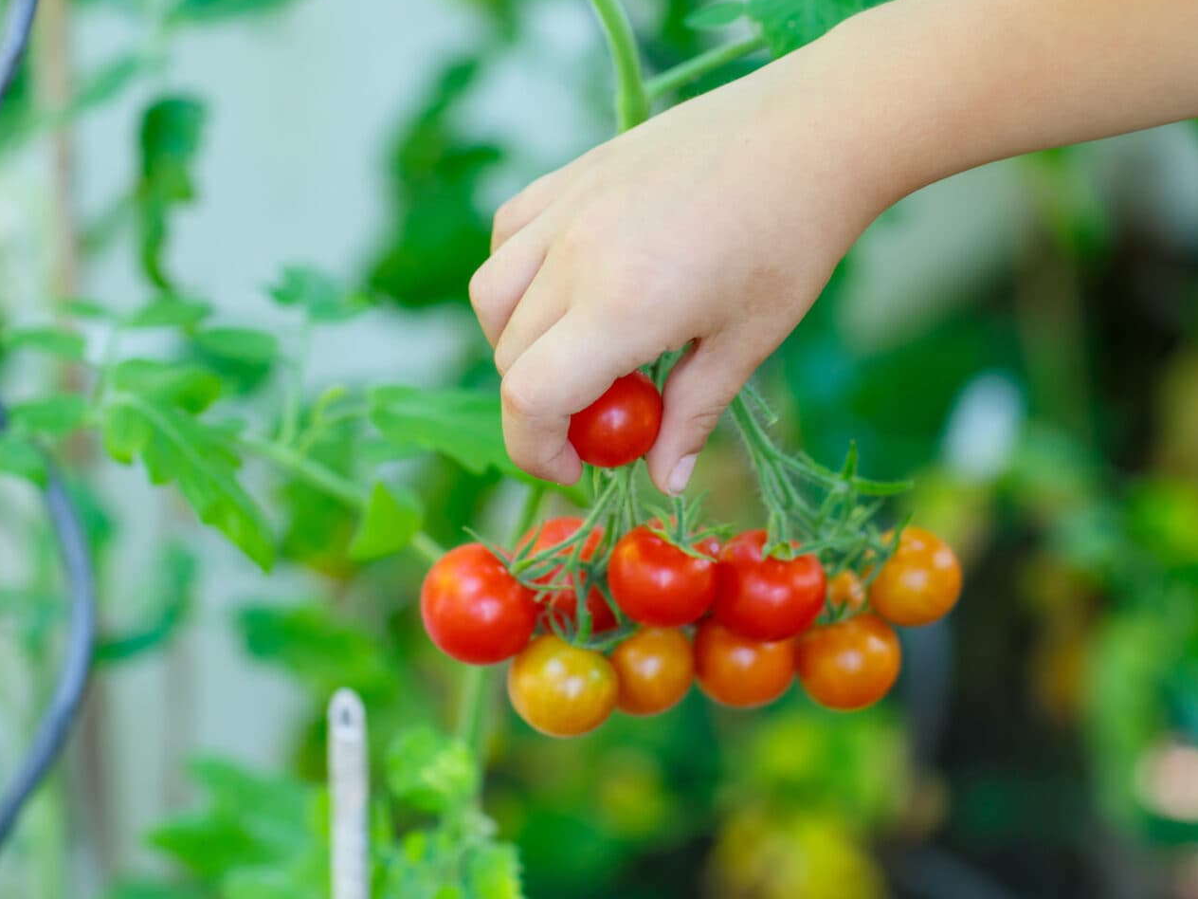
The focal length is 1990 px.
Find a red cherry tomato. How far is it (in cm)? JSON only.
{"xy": [476, 607], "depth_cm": 42.3}
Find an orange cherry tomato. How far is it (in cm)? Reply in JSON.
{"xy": [562, 687], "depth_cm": 42.3}
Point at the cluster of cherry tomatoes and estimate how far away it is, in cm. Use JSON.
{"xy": [675, 607], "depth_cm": 41.6}
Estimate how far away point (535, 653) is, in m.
0.43
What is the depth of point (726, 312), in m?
0.39
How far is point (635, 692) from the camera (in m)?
0.43
